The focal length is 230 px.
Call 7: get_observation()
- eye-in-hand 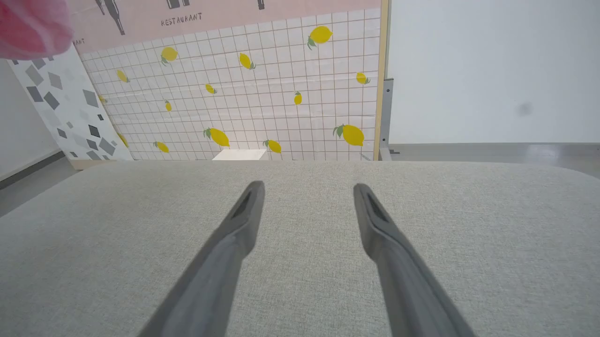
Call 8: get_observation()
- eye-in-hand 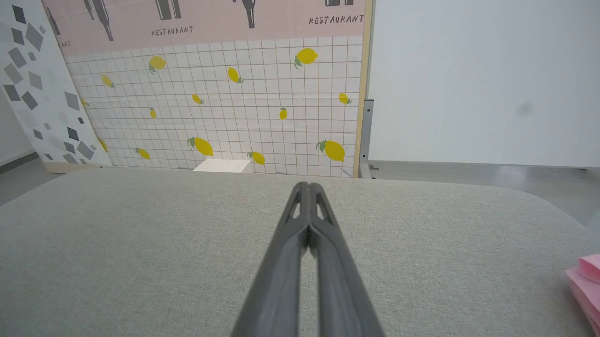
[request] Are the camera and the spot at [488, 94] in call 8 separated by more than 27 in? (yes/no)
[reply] Yes
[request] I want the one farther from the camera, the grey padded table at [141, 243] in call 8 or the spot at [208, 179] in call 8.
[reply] The spot at [208, 179] in call 8
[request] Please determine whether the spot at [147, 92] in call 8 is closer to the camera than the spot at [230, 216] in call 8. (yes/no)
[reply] No
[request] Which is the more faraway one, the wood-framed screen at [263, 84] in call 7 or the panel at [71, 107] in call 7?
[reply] The panel
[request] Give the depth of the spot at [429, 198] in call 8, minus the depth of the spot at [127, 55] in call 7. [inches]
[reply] -21.8 in
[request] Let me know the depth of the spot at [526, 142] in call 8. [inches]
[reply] 37.6 in
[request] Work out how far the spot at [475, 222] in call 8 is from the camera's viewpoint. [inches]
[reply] 12.8 in
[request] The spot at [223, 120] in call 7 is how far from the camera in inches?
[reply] 39.6 in
